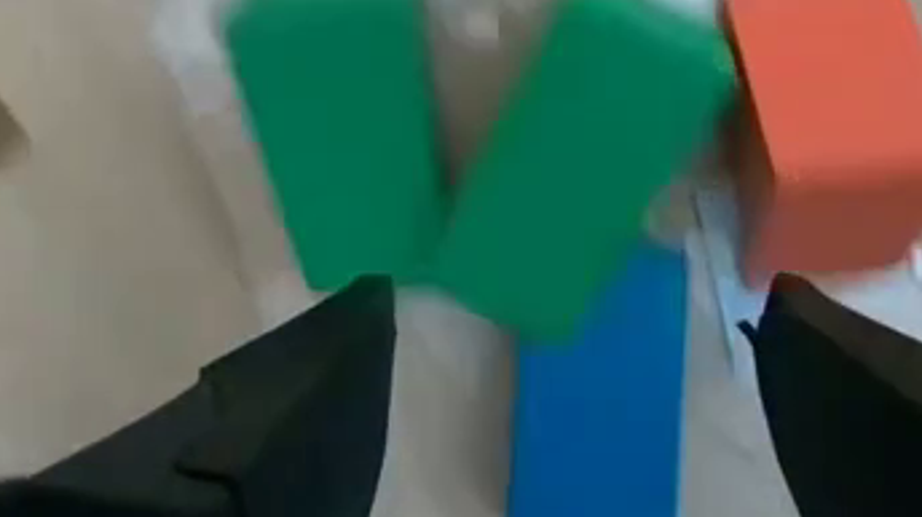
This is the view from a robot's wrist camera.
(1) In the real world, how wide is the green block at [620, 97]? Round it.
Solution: 3 cm
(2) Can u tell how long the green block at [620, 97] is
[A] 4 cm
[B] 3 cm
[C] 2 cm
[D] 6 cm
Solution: [D] 6 cm
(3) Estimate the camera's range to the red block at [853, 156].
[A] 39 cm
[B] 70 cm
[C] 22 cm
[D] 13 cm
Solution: [D] 13 cm
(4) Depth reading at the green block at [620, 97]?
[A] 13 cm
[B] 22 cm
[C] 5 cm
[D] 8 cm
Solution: [A] 13 cm
